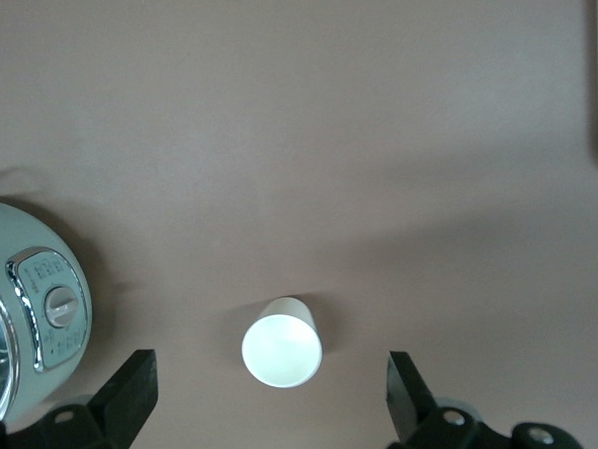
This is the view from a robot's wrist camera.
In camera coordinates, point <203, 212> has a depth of 0.451 m.
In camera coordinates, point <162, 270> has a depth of 0.463 m.
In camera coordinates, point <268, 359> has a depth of 0.388 m.
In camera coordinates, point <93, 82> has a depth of 0.433 m.
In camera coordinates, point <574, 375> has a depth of 0.463 m.
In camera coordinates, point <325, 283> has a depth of 0.458 m.
